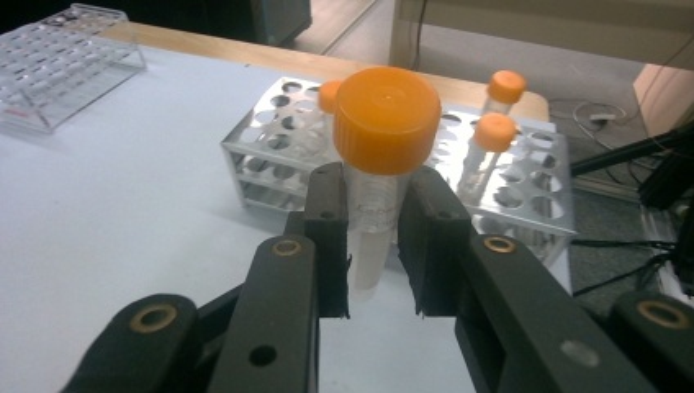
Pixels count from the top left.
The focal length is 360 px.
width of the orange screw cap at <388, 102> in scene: 2 centimeters
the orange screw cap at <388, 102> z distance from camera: 6 centimeters
